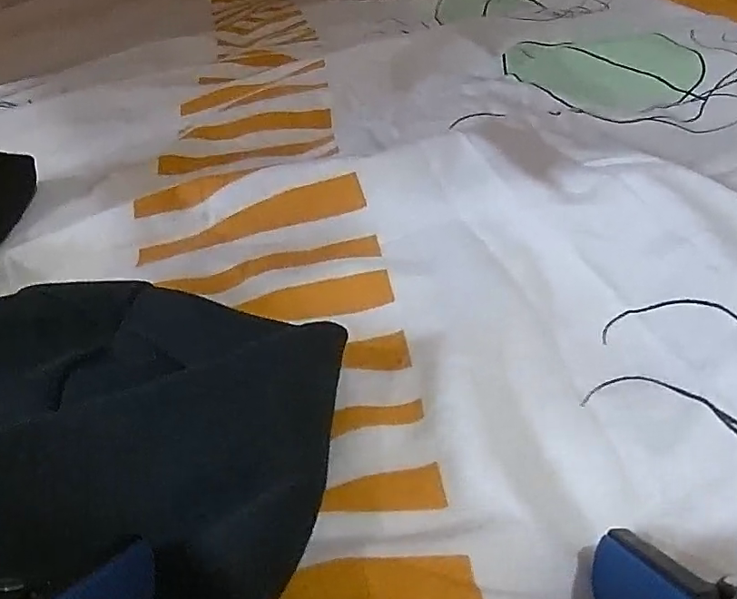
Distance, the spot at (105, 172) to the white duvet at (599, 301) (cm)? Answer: 29.1
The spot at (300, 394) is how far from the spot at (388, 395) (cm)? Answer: 3.2
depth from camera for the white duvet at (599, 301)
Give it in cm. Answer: 19.3
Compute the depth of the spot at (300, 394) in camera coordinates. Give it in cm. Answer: 15.3
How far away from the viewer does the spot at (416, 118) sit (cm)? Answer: 35.6
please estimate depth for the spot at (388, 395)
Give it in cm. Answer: 17.6
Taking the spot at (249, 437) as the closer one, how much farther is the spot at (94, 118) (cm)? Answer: 32.2
